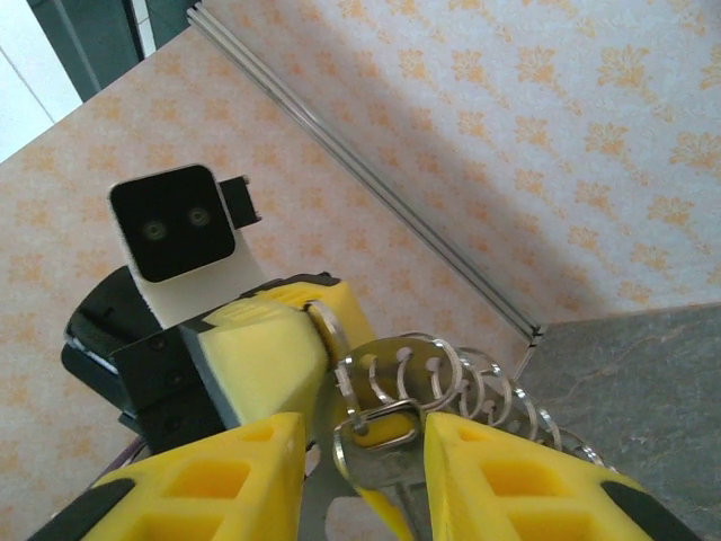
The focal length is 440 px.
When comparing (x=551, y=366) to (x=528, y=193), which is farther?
(x=551, y=366)

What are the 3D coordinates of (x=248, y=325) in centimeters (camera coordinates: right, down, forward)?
(-3.2, 1.6, 12.2)

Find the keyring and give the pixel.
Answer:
[435, 372]

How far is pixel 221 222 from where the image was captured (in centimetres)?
18.9

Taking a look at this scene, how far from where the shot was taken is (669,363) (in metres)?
0.586

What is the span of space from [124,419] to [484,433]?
24.1cm

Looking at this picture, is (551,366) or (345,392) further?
(551,366)

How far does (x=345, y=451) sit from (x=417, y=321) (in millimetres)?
797

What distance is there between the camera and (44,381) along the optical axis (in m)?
0.680

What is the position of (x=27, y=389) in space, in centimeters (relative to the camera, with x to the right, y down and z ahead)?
(-52.0, 18.9, 67.1)

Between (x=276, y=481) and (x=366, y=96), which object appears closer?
(x=276, y=481)

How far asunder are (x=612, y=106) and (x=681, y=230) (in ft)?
0.635

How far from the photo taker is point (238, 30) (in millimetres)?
842

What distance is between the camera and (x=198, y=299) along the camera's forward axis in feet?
0.622

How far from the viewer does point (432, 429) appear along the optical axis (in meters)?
0.084

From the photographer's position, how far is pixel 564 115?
0.544 meters

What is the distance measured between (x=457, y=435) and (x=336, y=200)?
32.66 inches

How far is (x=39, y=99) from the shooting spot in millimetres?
2275
